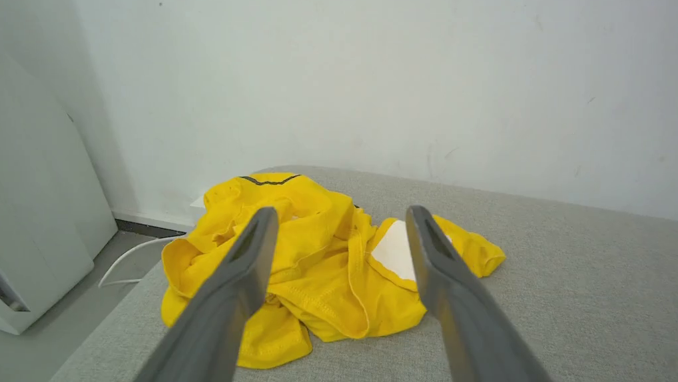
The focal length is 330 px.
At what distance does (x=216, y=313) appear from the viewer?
69 mm

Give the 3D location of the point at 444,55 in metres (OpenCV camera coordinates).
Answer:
(0.172, -0.222, 0.516)

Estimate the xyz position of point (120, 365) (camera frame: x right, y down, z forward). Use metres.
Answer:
(-0.167, 0.134, 0.262)

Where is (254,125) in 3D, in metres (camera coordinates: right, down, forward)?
(-0.175, -0.136, 0.677)

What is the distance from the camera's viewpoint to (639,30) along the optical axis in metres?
0.43

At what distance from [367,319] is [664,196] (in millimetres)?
650

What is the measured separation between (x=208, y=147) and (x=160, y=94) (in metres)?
0.14

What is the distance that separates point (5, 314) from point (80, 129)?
41.9 cm

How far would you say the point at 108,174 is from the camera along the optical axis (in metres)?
0.87

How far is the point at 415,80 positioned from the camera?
0.55 meters

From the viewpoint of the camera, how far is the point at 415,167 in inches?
25.26

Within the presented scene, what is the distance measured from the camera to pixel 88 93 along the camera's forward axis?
73.4 centimetres

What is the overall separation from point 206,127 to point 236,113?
8.7cm

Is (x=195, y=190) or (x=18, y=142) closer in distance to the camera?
(x=18, y=142)

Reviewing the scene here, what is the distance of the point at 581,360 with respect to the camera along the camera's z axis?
0.24 meters

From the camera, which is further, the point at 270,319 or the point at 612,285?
the point at 612,285

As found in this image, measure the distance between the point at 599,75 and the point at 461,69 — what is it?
0.21 metres

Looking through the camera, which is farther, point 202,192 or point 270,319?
point 202,192

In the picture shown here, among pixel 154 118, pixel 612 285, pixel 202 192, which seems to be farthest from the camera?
pixel 202 192

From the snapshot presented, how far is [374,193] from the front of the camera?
0.45 m

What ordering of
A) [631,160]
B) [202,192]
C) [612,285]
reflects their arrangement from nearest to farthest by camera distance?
[612,285] → [631,160] → [202,192]

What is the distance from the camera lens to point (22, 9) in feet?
2.15

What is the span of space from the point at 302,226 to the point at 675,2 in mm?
593
